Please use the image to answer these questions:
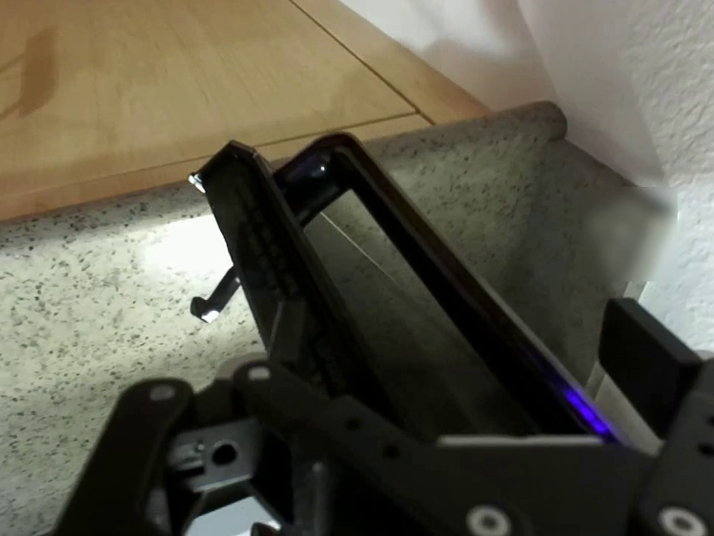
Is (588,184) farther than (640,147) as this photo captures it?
Yes

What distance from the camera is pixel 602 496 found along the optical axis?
8.5 cm

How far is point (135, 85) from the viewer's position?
0.516m

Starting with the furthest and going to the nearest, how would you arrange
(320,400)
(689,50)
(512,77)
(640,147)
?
(512,77) → (640,147) → (689,50) → (320,400)

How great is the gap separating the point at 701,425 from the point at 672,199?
0.271 m

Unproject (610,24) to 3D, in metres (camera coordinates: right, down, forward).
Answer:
(0.154, -0.148, 0.331)

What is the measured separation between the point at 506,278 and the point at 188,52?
0.407m

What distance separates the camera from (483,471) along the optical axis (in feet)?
0.293

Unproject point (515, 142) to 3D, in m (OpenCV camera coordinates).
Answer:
(0.110, -0.088, 0.381)

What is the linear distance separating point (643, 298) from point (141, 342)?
1.087 feet

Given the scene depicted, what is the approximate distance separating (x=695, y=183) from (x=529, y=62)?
16.0 centimetres

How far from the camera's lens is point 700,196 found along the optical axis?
1.003 ft

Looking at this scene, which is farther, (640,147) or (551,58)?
(551,58)

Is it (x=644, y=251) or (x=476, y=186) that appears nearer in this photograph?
(x=644, y=251)

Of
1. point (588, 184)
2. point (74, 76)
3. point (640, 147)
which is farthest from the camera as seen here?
point (74, 76)

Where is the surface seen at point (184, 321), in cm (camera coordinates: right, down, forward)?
(-11.2, 3.5, 35.5)

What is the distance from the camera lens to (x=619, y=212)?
35.2cm

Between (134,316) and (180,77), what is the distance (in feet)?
0.956

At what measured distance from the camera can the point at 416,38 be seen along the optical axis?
21.92 inches

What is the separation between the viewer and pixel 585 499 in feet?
0.277

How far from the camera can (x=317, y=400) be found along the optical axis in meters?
0.102

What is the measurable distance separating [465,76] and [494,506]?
0.472m

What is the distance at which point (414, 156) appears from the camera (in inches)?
13.80
